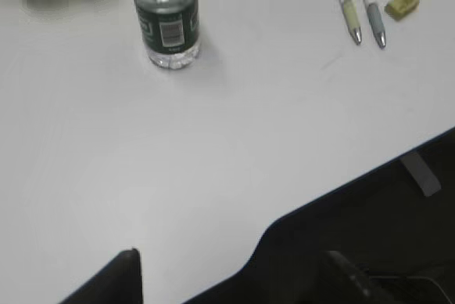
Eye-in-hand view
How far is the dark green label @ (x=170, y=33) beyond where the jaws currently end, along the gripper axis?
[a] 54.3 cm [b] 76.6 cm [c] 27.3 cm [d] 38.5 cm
c
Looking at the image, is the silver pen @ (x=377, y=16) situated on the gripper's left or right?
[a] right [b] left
a
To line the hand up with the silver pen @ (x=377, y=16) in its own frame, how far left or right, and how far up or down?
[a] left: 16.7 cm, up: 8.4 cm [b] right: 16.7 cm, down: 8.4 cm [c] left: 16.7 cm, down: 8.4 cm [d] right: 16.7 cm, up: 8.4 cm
d
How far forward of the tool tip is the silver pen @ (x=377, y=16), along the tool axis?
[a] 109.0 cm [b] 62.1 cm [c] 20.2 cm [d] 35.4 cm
d
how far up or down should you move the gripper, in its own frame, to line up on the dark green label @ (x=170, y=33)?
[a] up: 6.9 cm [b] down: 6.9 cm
a
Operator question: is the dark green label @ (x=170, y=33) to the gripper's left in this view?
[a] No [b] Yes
b
